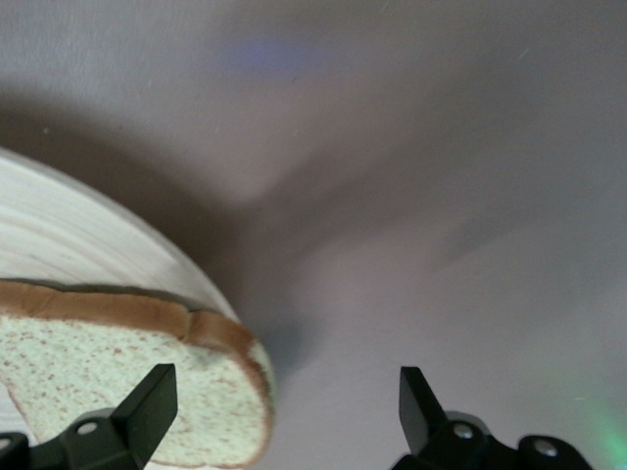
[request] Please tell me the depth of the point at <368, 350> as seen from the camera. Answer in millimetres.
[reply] 250
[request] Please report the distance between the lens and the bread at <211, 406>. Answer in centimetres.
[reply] 17.9
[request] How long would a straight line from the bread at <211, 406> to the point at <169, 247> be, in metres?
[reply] 0.079
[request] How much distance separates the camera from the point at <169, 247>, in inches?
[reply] 6.3
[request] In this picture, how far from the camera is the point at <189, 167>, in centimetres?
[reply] 18.0
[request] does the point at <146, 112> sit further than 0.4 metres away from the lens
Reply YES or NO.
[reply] NO.
